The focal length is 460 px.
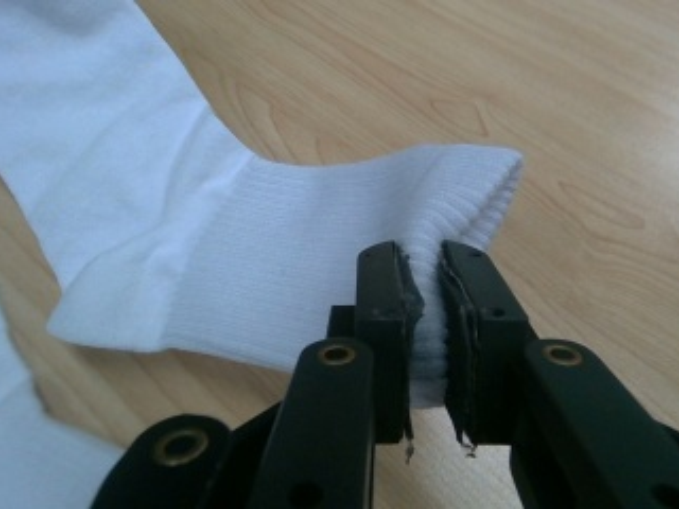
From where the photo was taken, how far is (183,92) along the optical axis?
19.8cm

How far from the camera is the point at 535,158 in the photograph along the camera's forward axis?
0.19 m

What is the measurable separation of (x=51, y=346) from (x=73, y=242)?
40mm

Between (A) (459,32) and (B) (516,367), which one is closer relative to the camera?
(B) (516,367)

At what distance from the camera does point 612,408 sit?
5.6 cm

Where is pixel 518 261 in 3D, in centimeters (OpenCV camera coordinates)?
(6.9, 0.3, 17.1)

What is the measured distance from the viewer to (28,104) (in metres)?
0.21

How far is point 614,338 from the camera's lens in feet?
0.51

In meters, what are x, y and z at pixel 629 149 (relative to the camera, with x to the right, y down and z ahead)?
(0.126, -0.046, 0.190)

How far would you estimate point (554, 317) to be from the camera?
160 millimetres

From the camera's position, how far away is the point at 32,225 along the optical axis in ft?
0.64

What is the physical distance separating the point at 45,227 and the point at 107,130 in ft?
0.15

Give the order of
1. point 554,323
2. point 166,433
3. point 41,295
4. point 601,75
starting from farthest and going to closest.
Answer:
point 601,75
point 41,295
point 554,323
point 166,433

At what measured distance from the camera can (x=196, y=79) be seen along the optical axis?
0.746ft

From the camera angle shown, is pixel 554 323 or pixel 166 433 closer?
pixel 166 433

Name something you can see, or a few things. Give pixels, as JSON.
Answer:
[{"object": "ribbed cuff", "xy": [429, 217]}]

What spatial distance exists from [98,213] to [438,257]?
0.480 ft

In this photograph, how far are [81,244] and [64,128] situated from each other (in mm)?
53
